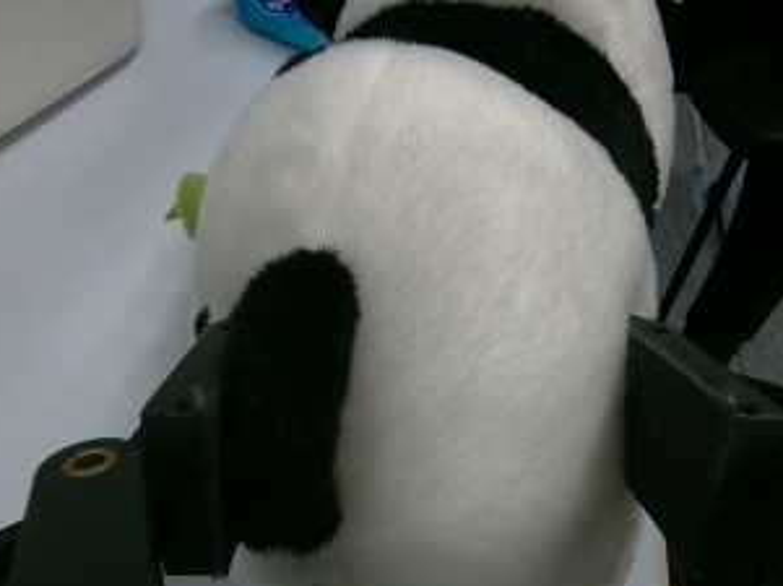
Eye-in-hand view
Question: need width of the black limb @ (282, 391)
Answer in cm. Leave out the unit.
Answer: 1.7

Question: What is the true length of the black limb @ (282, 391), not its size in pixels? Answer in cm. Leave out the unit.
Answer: 4.3

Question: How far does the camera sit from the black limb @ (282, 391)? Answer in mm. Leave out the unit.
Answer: 75

